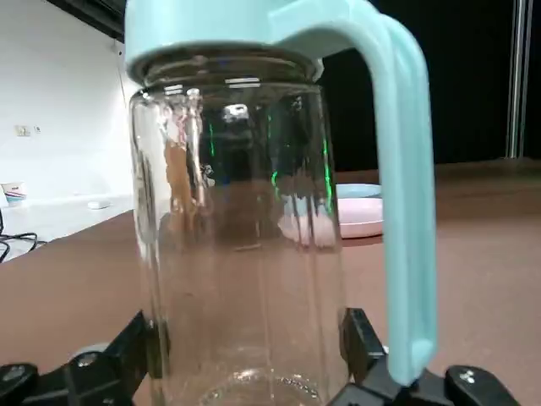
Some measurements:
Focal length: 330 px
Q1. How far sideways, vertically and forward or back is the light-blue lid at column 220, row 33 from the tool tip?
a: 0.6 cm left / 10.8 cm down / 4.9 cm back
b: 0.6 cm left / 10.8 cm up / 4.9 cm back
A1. b

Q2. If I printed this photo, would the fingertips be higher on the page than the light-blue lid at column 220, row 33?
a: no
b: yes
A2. a

